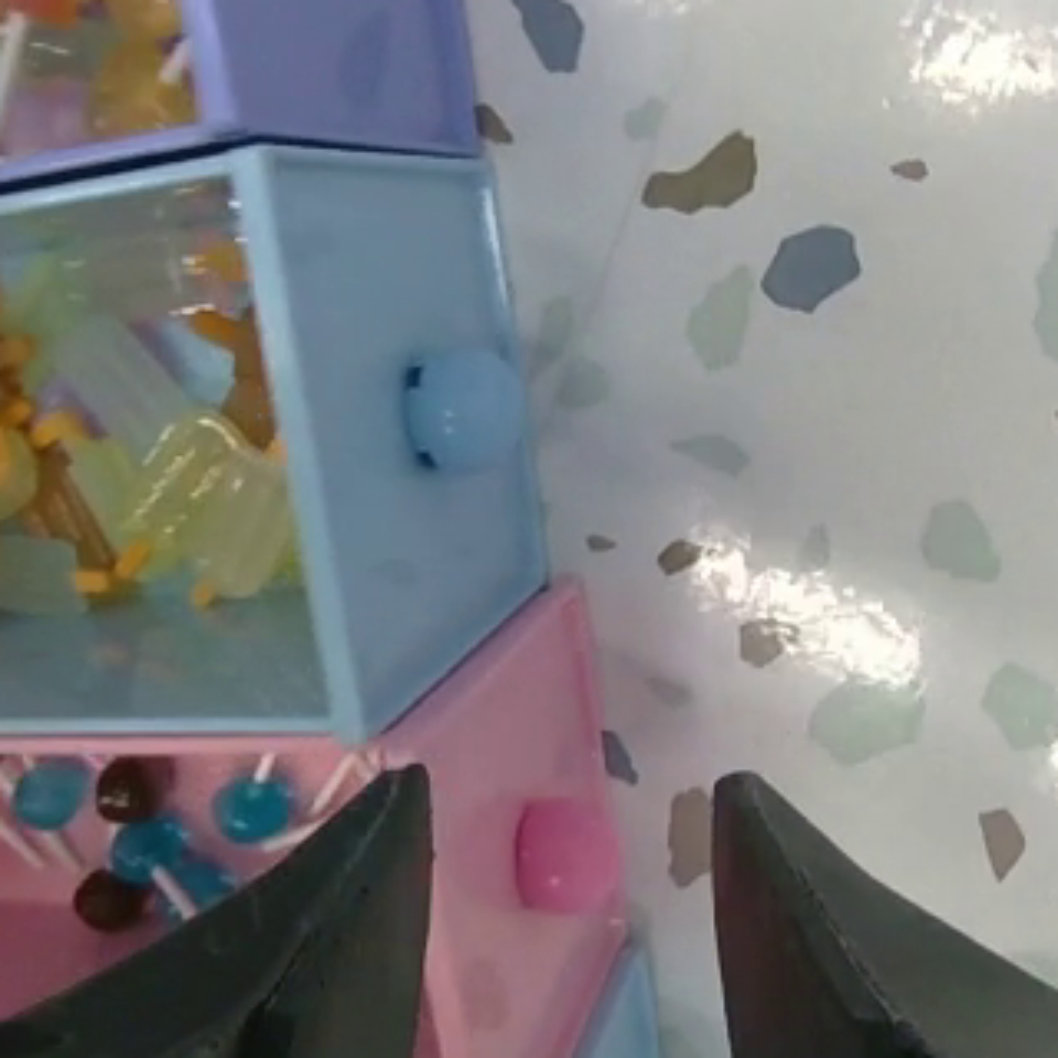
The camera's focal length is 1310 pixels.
Quick one: depth of the round pink knob seen at 563,838? Round it.

0.21 m

Give me the width of the light blue knob seen at 467,391, please. Round it.

0.02 m

At what distance from the camera does the light blue knob seen at 467,391 appear? Round it.

0.19 m

